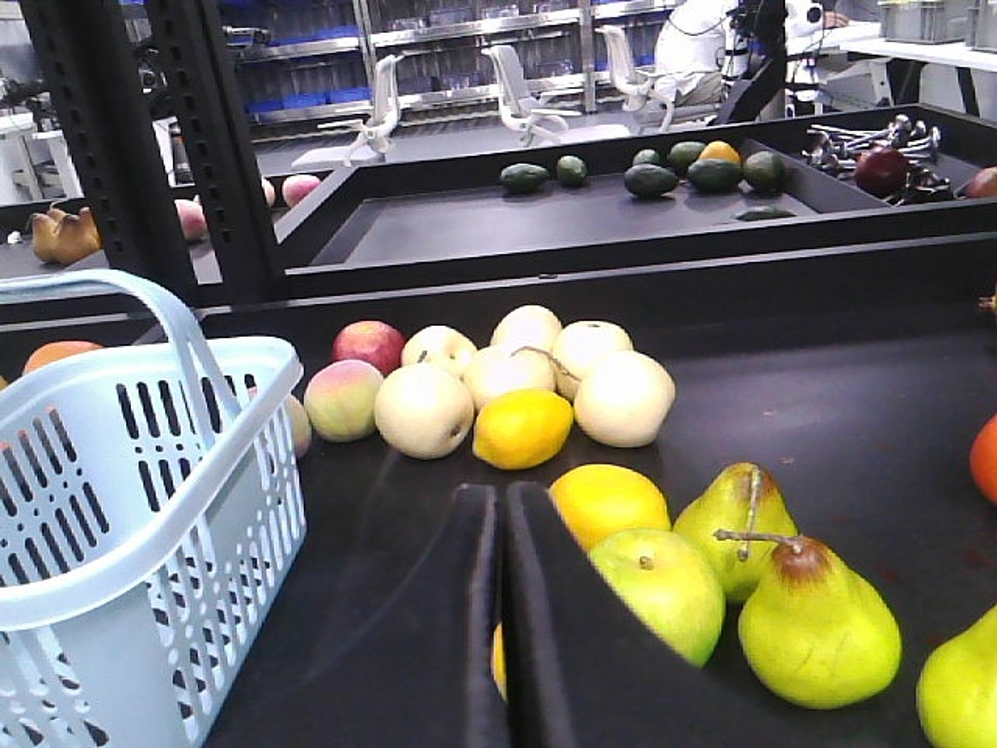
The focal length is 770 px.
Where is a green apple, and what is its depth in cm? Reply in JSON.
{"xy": [662, 589], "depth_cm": 39.9}
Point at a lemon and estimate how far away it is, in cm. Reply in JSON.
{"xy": [608, 502], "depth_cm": 49.3}
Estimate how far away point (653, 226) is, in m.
1.214
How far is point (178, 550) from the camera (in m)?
0.382
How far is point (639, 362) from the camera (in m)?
0.634
